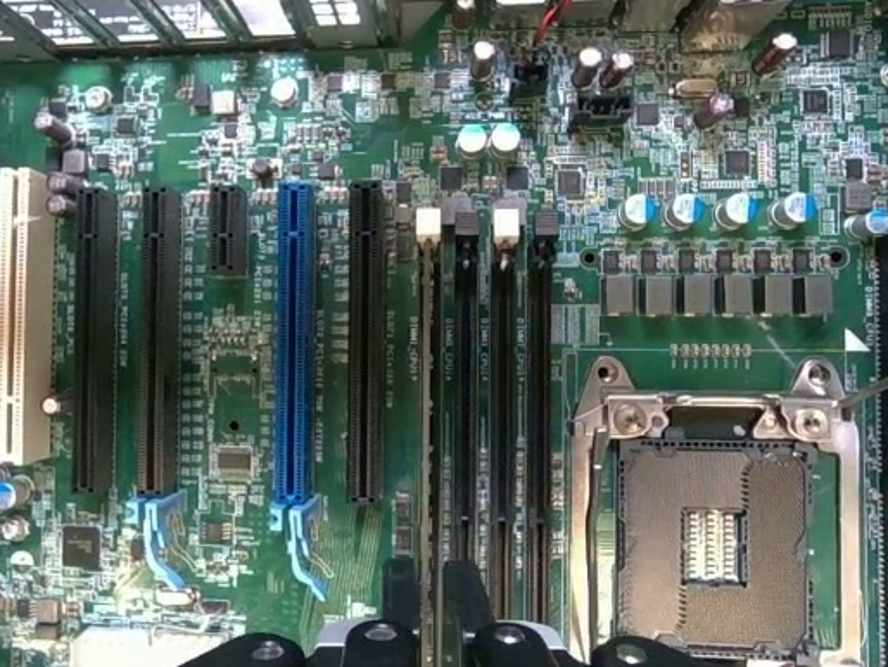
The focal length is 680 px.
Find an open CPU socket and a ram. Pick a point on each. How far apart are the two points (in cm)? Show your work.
Open CPU socket: at (714, 531), depth ≈ 18.5 cm
Ram: at (429, 422), depth ≈ 18.8 cm
Gap across the image ≈ 8.4 cm
Depth gap = 18.8 - 18.5 = 0.3 cm
Straight-line distance = √(gap across the image² + depth gap²) = √(8.4² + 0.3²) = 8.4 cm
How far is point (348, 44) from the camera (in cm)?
20.0
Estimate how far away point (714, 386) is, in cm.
18.8
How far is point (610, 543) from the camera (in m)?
0.189
